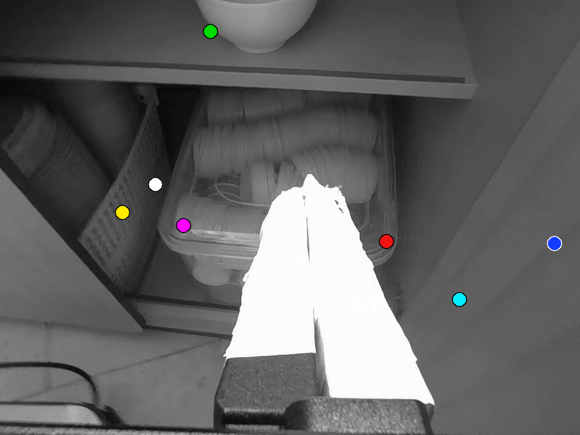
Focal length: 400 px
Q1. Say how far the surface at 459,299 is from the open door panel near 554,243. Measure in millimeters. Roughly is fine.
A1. 148 mm

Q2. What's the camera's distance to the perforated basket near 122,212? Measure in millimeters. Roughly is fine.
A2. 625 mm

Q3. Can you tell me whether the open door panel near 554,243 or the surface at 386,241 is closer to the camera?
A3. The open door panel near 554,243

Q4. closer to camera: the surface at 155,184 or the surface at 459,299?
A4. The surface at 459,299

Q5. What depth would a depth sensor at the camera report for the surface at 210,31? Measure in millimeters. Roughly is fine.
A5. 411 mm

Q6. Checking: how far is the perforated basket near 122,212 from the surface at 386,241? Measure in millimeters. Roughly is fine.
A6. 409 mm

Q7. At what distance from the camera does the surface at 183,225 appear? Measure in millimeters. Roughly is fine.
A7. 506 mm

